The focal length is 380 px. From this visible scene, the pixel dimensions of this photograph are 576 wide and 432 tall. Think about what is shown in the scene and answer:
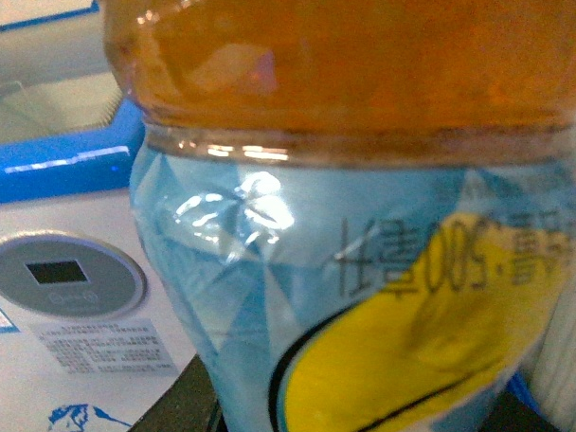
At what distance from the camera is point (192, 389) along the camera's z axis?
72 millimetres

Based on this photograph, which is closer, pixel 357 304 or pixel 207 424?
pixel 207 424

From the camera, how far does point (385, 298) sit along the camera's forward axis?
0.091 metres

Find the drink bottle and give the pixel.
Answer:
[363, 179]

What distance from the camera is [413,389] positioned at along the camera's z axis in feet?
0.254

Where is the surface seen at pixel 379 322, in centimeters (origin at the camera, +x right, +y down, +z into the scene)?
(2.0, 2.4, 8.4)

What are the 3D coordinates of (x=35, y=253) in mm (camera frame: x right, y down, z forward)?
(-158, 23, 234)

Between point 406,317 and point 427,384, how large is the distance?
15mm

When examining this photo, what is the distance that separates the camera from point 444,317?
93mm

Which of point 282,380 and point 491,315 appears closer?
point 282,380

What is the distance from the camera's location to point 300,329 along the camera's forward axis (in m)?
0.081

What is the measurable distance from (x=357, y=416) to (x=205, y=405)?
0.100ft

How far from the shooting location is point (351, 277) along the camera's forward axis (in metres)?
0.097

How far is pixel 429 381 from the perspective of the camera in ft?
0.255

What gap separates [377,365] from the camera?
0.248ft
